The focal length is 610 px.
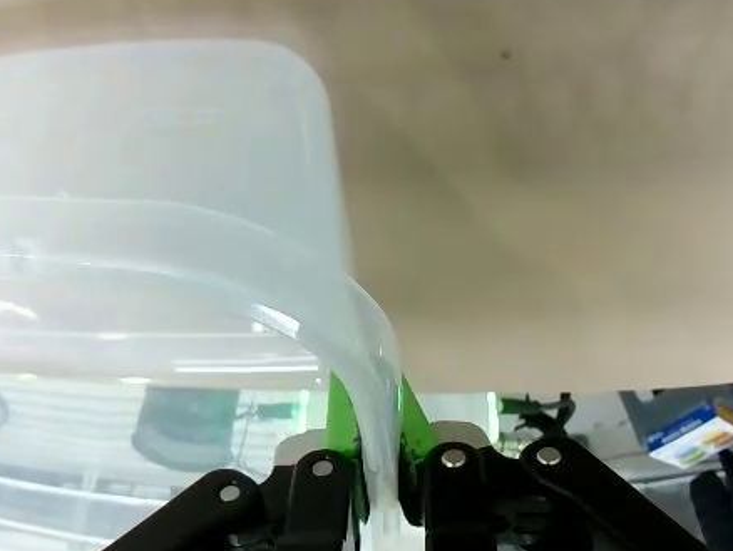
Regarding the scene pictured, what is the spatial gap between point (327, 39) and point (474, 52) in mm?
41

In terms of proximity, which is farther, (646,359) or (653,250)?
(646,359)

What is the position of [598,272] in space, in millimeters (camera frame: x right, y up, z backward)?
(90, 1, -225)

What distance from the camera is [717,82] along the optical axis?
161 millimetres

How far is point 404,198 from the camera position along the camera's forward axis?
199 millimetres

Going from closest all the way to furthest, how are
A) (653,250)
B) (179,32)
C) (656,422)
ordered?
(179,32), (653,250), (656,422)

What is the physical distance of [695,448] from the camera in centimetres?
127.3

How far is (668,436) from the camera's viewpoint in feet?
4.09

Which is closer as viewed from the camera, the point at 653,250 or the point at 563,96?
the point at 563,96

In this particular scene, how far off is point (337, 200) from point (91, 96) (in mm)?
85

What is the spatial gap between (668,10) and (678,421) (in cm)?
132.7

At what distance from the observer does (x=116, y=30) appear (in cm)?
15.3

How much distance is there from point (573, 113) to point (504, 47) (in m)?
0.03

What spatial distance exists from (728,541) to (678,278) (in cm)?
222.9

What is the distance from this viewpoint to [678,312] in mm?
244

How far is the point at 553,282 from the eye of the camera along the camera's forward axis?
22.9 centimetres

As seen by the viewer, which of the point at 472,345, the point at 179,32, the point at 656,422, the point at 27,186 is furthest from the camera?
the point at 656,422

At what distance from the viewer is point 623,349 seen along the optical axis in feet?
0.86

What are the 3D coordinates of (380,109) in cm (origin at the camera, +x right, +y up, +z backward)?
(0.4, 4.9, -17.4)

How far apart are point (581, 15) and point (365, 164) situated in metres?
0.08

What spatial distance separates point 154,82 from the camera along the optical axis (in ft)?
0.54

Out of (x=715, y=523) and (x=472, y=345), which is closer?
(x=472, y=345)

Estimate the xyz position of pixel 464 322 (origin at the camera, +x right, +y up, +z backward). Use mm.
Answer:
(40, -19, -249)
